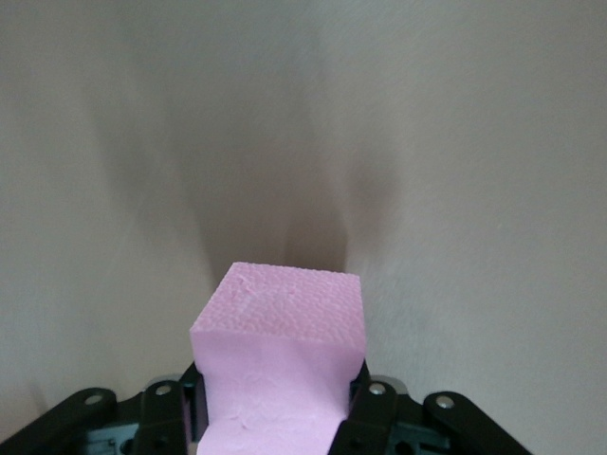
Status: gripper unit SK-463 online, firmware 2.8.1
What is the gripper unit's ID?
SK-463
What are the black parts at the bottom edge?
The gripper's fingers
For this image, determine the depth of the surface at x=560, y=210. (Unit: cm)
It's 17.7 centimetres away.
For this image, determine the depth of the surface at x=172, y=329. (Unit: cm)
It's about 21.1 centimetres away.
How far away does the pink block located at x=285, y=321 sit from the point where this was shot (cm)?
Around 12.8 centimetres.
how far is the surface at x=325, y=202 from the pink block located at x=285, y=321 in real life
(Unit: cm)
Roughly 7.6 centimetres in a straight line.
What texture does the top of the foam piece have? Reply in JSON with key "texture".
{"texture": "bumpy"}
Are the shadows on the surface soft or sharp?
Soft and blurry
